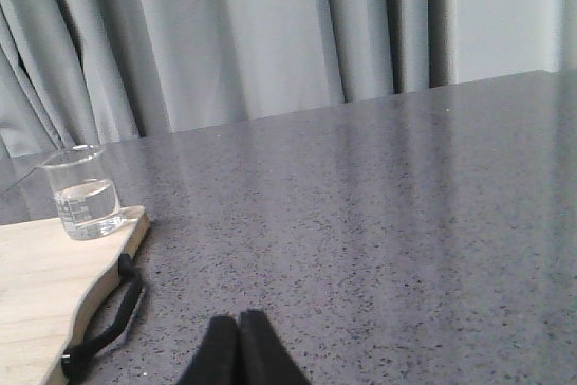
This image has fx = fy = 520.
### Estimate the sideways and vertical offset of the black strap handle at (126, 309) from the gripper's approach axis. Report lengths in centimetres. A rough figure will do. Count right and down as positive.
[-6, 8]

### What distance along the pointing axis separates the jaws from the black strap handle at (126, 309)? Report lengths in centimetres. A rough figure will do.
16

